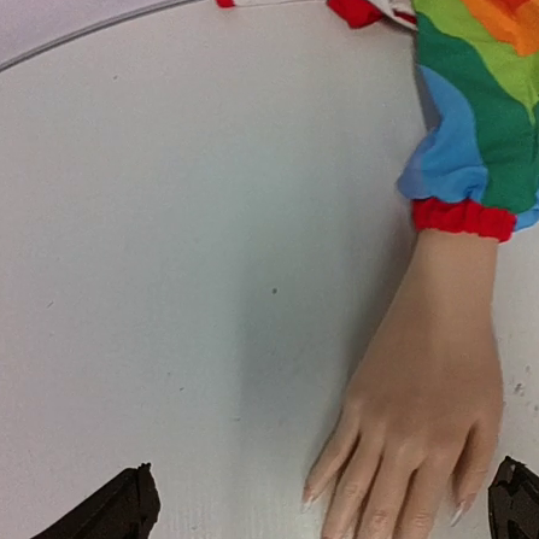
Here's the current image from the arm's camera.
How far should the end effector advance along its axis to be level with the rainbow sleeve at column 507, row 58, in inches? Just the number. 8.1
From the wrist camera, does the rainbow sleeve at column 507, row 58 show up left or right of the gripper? right
